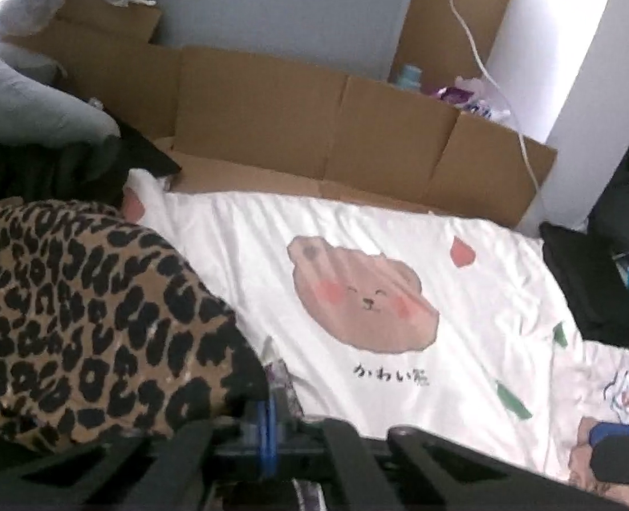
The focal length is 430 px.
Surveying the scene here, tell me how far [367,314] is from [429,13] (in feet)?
2.413

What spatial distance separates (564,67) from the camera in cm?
67.6

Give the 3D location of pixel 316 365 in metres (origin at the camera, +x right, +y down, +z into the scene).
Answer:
(0.004, 0.123, 0.471)

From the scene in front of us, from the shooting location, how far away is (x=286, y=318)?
1.676 ft

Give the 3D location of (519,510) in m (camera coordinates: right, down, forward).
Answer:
(0.037, 0.041, 0.057)

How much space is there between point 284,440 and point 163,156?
2.263 ft

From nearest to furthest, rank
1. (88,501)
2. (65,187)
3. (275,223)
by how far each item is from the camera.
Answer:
(88,501) < (65,187) < (275,223)

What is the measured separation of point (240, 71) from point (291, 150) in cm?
17.8

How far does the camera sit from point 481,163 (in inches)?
30.42

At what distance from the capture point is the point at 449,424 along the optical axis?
45.8 centimetres

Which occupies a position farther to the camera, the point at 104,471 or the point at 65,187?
the point at 65,187

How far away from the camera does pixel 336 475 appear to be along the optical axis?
0.244ft

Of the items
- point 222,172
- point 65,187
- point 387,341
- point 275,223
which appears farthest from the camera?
point 222,172

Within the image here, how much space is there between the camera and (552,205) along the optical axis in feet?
2.739

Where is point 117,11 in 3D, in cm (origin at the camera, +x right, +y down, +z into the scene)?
(-30.2, -41.1, 56.1)

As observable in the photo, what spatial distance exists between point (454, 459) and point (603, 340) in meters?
0.776

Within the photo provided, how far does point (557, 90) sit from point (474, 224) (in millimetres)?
333

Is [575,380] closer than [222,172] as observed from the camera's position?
Yes

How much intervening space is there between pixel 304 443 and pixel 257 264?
0.470m

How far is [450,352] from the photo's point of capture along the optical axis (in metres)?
0.538

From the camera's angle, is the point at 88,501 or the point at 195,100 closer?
the point at 88,501

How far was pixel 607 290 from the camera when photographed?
0.731 m

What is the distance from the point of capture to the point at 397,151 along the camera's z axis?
77.8cm
